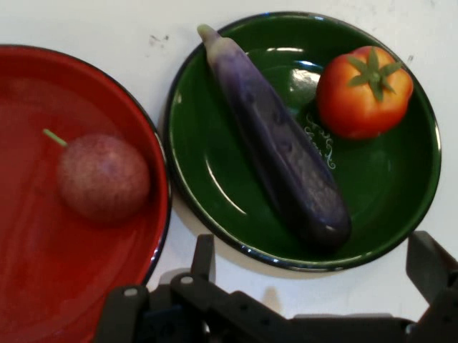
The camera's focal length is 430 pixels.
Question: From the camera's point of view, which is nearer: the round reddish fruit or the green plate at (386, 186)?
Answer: Pretty sure it's the round reddish fruit.

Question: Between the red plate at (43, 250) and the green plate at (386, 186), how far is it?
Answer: I'd say 276 millimeters.

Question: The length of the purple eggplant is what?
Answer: Roughly 195 millimeters at its longest.

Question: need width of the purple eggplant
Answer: Best guess: 45 millimeters.

